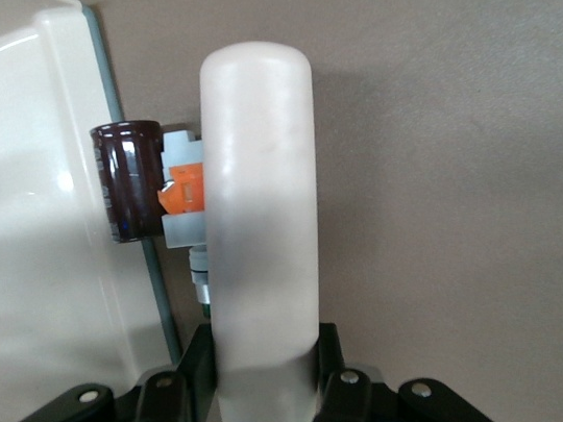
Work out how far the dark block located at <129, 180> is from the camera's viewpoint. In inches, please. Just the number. 6.5
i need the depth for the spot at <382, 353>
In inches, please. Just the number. 7.4
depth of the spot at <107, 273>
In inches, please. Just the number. 7.8
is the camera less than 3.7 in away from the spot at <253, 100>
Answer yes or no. No.
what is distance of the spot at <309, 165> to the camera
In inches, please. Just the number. 5.4
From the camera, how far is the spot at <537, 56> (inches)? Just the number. 6.3
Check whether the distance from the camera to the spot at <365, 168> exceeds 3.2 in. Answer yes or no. Yes.
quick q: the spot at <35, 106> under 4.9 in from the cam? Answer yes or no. No.
